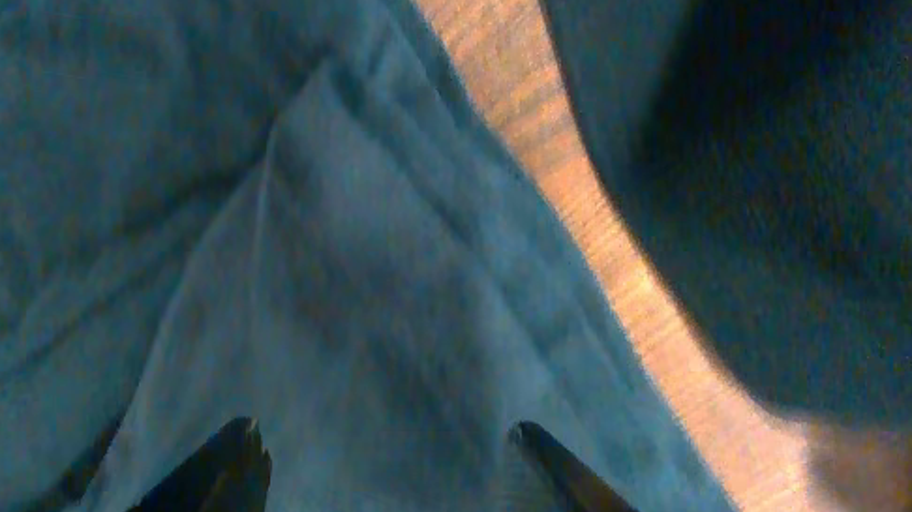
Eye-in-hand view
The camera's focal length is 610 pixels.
Measured at the fingertips, my distance to the dark fabric near (768, 14) is 9.0 centimetres.
